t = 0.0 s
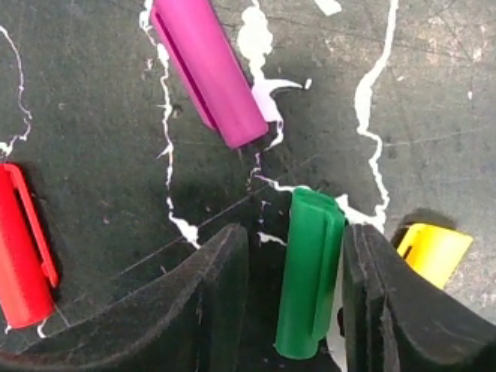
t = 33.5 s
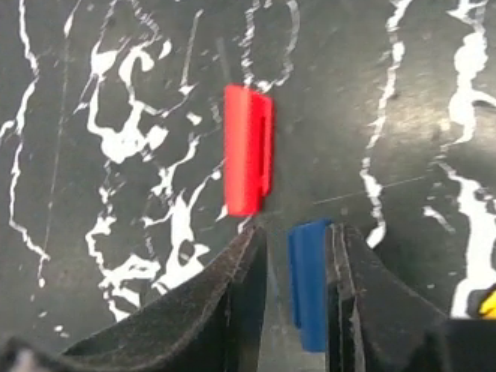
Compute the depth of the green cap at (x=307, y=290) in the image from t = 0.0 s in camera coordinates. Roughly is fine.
15cm
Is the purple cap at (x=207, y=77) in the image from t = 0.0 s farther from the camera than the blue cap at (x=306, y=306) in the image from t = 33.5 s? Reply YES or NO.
NO
